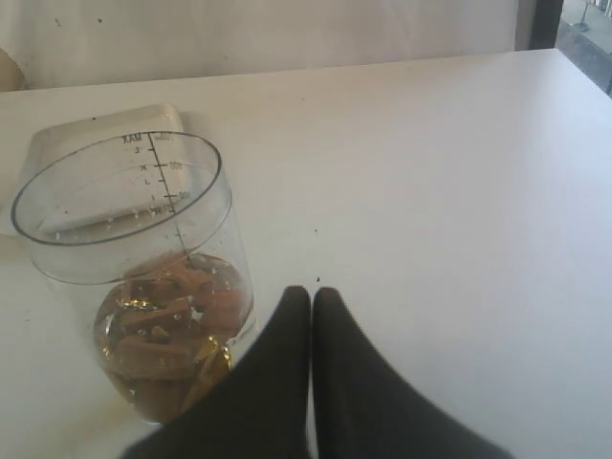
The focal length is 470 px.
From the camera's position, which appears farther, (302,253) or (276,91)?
(276,91)

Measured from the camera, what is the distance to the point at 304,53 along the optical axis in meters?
0.70

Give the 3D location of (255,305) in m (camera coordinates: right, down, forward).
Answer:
(-0.036, 0.071, 0.347)

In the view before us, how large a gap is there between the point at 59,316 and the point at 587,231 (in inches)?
16.32

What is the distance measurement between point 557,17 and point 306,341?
0.77 meters

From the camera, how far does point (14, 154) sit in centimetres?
57.4

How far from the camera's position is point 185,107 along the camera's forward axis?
645 mm

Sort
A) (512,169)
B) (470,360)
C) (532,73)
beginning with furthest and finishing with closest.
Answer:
(532,73) → (512,169) → (470,360)

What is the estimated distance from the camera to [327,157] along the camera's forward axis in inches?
20.04

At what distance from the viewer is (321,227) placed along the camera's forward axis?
413mm

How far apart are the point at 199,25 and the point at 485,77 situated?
0.40 m

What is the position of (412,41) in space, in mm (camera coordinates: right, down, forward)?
(159, -247, 697)

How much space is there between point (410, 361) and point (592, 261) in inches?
6.58

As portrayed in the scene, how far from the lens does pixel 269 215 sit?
434 mm

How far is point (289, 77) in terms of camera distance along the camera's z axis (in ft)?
2.31

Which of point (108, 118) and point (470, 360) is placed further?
point (108, 118)

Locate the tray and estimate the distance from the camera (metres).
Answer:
[106,120], 0.601 metres

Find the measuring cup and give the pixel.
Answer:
(144,277)

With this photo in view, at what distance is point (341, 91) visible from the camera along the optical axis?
645 mm
